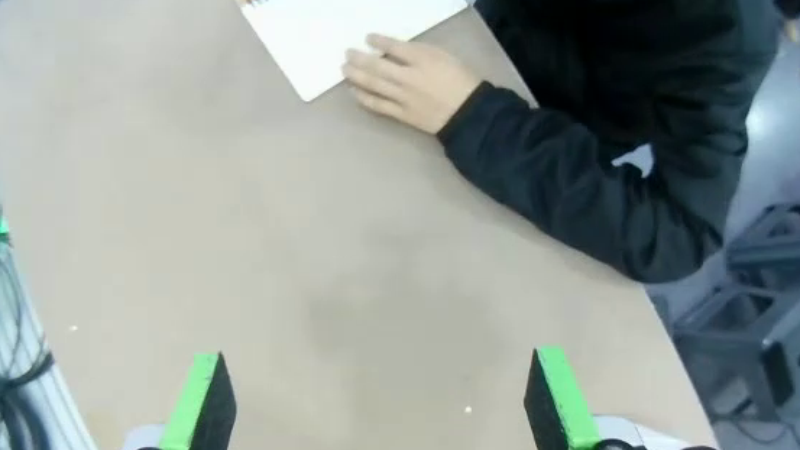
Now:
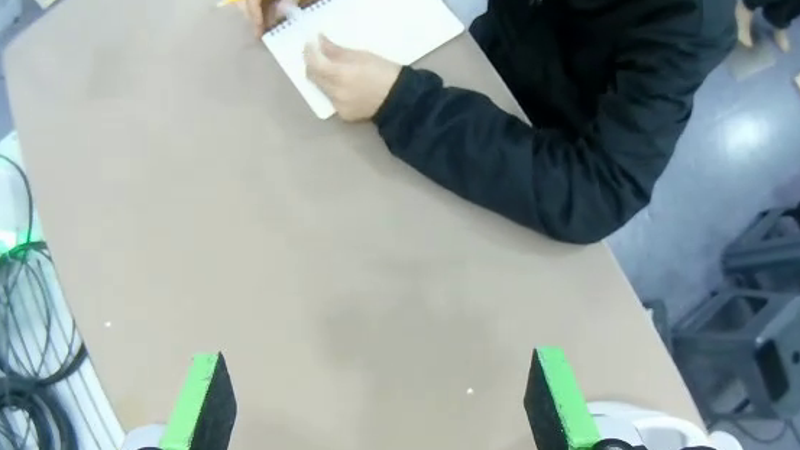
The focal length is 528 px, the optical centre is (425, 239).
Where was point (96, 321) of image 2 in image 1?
[60, 325]
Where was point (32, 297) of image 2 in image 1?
[2, 291]
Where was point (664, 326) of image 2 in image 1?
[667, 323]
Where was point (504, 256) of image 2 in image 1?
[509, 261]
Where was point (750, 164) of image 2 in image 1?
[757, 157]
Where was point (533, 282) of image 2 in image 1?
[541, 291]
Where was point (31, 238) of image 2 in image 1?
[0, 229]
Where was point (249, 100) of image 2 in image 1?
[228, 81]
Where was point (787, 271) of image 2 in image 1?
[794, 270]
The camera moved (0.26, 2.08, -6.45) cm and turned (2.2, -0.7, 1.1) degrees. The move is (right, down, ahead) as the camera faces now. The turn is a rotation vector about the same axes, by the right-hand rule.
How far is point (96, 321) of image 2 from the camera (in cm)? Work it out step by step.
Match in image 1: (60, 325)
Lens distortion: too large to triangulate
Depth by eye ~ 53.8 cm
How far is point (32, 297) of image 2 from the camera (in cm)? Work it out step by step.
Match in image 1: (2, 291)
Lens distortion: too large to triangulate
Depth by eye ~ 66.9 cm
